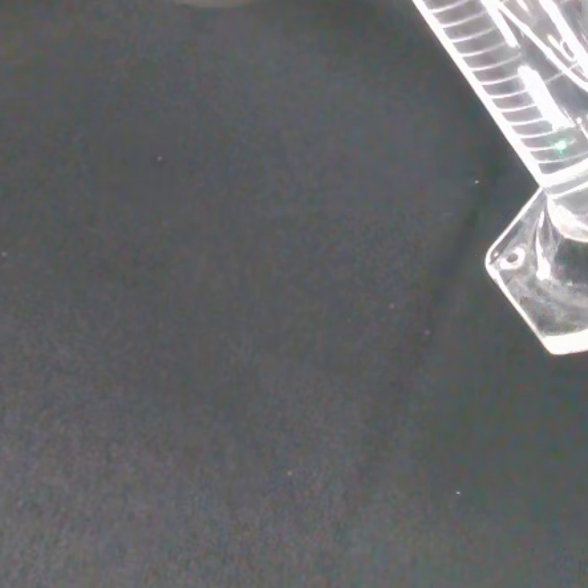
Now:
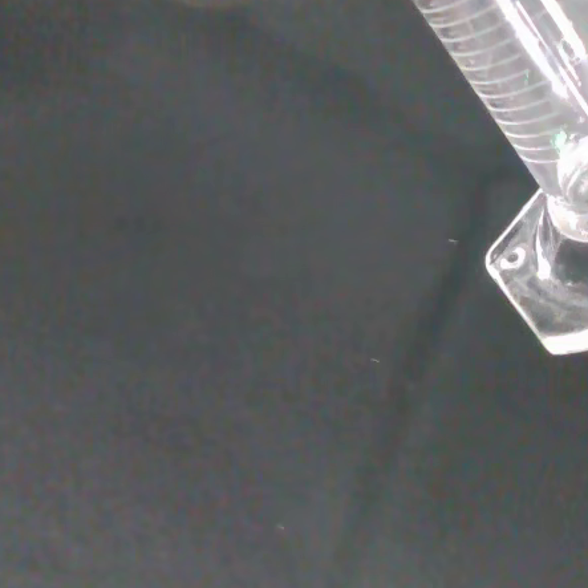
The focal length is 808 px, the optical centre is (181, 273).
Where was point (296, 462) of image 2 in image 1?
[306, 408]
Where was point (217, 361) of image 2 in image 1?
[227, 305]
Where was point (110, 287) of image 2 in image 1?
[117, 226]
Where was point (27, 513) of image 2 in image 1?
[30, 459]
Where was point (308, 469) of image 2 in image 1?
[318, 414]
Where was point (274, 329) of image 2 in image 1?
[287, 272]
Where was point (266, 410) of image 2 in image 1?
[276, 355]
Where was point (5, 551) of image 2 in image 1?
[8, 498]
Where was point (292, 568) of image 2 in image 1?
[299, 513]
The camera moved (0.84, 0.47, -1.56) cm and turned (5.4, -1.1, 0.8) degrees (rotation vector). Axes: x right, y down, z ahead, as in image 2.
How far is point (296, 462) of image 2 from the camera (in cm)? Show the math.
Match in image 1: (306, 408)
Lens distortion: small
Corrected for the turn = (306, 408) rotated by (-5.4, 1.1, -0.8) degrees = (327, 486)
Shift in x = 327 - 296 = 31 px
Pixels from centre = 327 - 181 = 146 px
Depth = (focal length * move right - pixels from centre * move ahead) / shift = (808 * 0.84 - 146 * (-1.56)) / 31 = (678.72 - (-227.76)) / 31 = 906.48 / 31 = 29.2 cm
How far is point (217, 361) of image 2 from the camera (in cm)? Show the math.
Match in image 1: (227, 305)
Lens distortion: small
Corrected for the turn = (227, 305) rotated by (-5.4, 1.1, -0.8) degrees = (244, 381)
Shift in x = 244 - 217 = 27 px
Pixels from centre = 244 - 181 = 63 px
Depth = (focal length * move right - pixels from centre * move ahead) / shift = (808 * 0.84 - 63 * (-1.56)) / 27 = (678.72 - (-98.28)) / 27 = 777 / 27 = 28.8 cm
